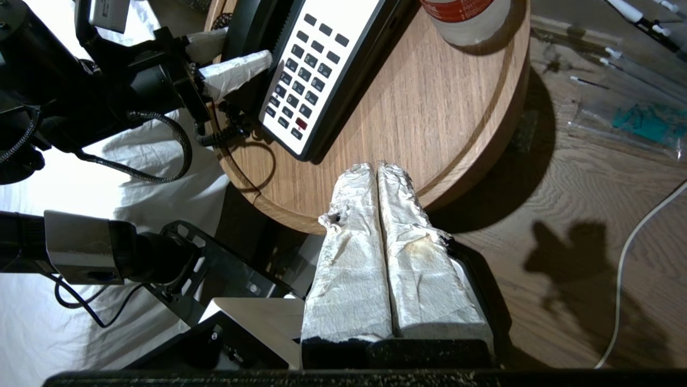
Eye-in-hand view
The distance between the lens and point x=613, y=69 is 57.5 cm.
The scene depth at point x=53, y=18 is 48.8 cm.
Out of point x=317, y=77 and point x=586, y=39, closest to the camera is point x=317, y=77.
Point x=444, y=343 is at a depth of 6.6 cm.
As the crow flies, point x=551, y=18 to point x=38, y=371 is 134.6 cm.
The actual distance between point x=613, y=69 and point x=586, y=39 is close to 15.8 cm.
The vector from point x=317, y=77 to point x=444, y=343 has a length of 31.9 cm.
Point x=38, y=371 appears at a camera distance of 75.6 cm.
